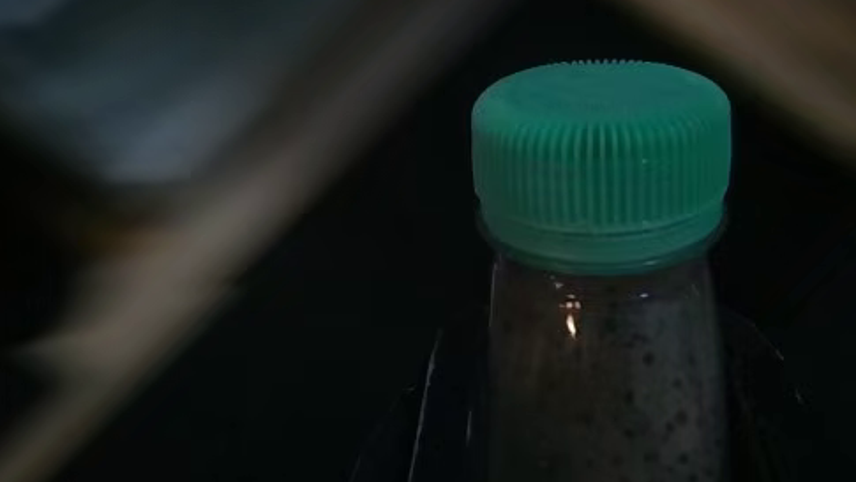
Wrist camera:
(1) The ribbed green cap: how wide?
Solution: Maybe 2.7 centimetres.
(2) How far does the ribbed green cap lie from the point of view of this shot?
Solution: I'd say 6.9 centimetres.
